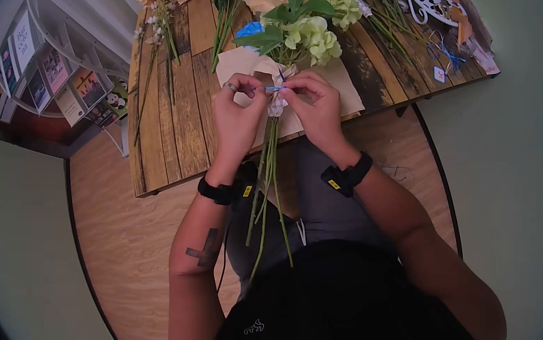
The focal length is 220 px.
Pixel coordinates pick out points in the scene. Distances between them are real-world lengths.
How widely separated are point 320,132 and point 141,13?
0.925 meters

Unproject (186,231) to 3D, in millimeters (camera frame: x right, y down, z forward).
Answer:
(-151, 108, 347)

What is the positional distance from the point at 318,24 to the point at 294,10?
0.146ft

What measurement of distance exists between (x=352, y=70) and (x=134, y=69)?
665mm

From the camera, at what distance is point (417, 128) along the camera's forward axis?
1.045 m

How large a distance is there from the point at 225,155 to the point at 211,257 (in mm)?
194

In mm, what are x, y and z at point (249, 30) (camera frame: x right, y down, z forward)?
(-45, -266, 350)

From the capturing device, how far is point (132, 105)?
1.720 ft

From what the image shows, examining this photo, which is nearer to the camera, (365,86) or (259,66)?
(259,66)

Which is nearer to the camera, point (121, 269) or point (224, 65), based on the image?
point (224, 65)

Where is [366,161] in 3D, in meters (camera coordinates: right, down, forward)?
(0.164, -0.012, 0.343)

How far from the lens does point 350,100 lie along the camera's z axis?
412 millimetres

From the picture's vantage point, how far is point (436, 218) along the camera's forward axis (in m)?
0.947

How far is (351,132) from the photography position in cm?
100.3

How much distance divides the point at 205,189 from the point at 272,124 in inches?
6.43

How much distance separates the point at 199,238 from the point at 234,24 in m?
0.543

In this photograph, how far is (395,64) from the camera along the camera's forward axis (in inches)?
16.06

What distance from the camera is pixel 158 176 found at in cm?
46.9

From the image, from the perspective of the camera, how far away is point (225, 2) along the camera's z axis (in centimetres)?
46.6

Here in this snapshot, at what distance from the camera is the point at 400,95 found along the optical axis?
1.306ft

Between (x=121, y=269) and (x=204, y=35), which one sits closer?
(x=204, y=35)
